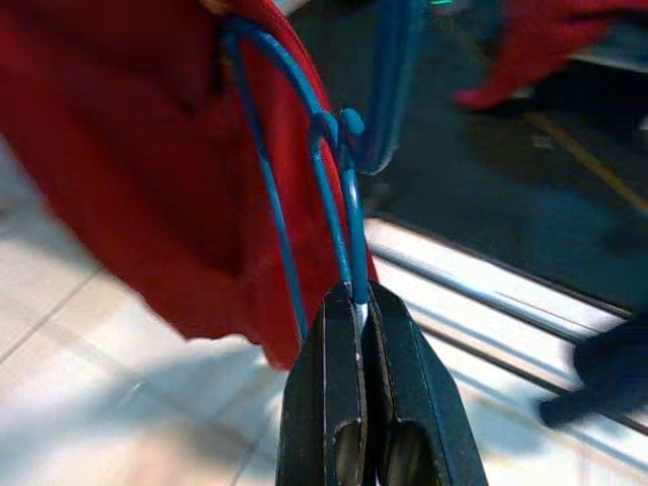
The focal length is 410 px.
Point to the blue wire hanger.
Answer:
(334, 172)

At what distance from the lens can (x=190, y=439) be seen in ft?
2.485

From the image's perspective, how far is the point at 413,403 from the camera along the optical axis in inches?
2.61

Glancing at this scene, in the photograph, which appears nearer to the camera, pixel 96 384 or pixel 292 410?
pixel 292 410

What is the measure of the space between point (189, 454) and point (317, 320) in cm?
79.9

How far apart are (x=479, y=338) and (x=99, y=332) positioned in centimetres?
79.4

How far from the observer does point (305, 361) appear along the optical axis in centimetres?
7.7

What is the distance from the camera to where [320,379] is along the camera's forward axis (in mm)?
70

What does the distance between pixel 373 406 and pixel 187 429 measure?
80.9cm

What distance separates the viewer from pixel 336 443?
6.2cm

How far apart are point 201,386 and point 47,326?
0.358 meters

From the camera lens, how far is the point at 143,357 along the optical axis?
831mm

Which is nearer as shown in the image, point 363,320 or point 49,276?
point 363,320

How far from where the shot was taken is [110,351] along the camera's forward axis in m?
0.834

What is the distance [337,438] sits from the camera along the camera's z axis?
63 mm

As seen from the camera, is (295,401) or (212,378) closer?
(295,401)

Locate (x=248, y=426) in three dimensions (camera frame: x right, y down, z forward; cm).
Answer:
(-14.1, 35.5, 77.3)

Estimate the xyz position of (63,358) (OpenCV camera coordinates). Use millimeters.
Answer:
(-522, 242, 823)
